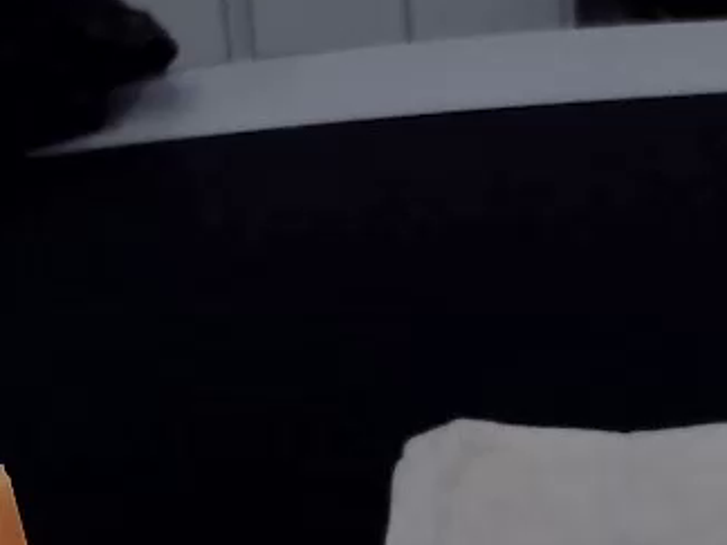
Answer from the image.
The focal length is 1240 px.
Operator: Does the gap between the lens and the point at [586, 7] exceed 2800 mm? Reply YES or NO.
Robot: YES
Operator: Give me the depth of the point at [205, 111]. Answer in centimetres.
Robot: approx. 97.7 cm
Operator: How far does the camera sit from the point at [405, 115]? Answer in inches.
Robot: approx. 35.2 in
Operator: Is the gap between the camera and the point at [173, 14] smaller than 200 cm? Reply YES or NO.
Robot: NO
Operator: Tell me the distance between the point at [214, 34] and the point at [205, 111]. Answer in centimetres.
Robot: approx. 264.2 cm
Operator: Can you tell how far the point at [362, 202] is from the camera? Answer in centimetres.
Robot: approx. 74.7 cm
